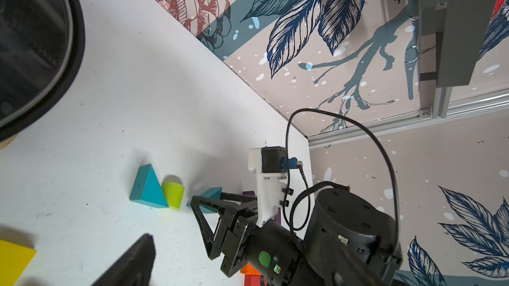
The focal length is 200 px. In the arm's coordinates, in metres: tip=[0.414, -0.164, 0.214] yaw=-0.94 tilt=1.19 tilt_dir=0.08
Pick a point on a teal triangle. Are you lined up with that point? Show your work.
Teal triangle: pixel (147, 194)
Where the gripper would land if lowered vertically: (85, 236)
Offset right in the picture ~ 0.041 m
Offset up in the picture ~ 0.042 m
Picture right, in the arm's axes = (cos(yaw), sin(yaw)) = (cos(-0.94), sin(-0.94)) = (0.590, -0.808)
Picture up, in the arm's axes = (-sin(yaw), cos(yaw)) = (0.808, 0.590)
Move = offset right * picture right + offset up * picture up = 0.041 * (0.590, -0.808) + 0.042 * (0.808, 0.590) = (0.058, -0.008) m
New position = tip + move = (0.414, -0.164) + (0.058, -0.008) = (0.472, -0.172) m
Distance to move = sqrt(0.058**2 + (-0.008)**2) = 0.059 m
Lined up (within 0.02 m)? 0.059 >= 0.02, so no
